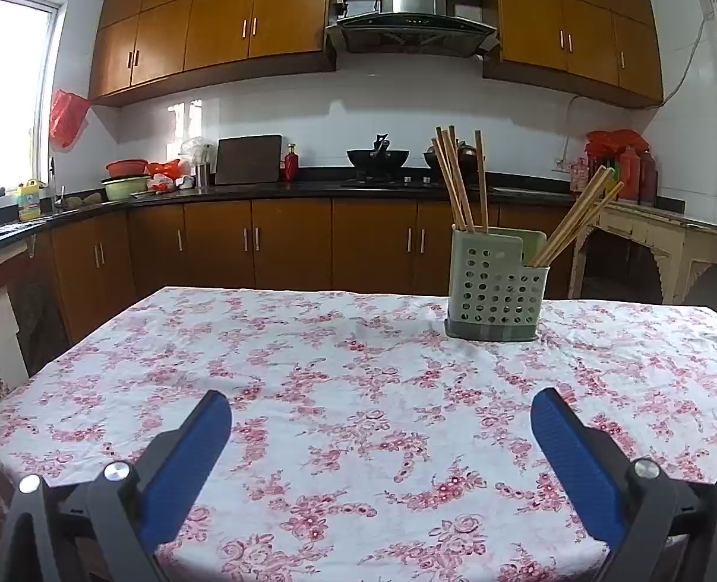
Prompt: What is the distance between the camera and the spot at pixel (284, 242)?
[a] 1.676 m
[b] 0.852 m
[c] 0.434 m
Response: a

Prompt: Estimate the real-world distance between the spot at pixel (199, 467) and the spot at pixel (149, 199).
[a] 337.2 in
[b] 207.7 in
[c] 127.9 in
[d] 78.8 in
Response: d

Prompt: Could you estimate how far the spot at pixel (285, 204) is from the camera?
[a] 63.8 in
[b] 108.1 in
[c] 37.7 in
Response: a

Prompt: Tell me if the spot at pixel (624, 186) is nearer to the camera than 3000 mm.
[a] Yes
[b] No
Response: a

